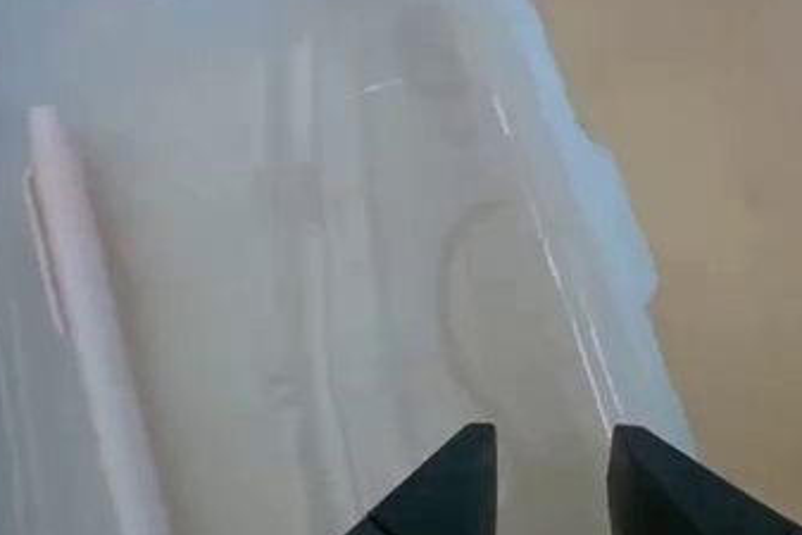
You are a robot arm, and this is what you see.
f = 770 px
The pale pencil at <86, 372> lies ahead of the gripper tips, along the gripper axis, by 5 centimeters.
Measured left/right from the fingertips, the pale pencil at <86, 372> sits 9 centimeters to the left.
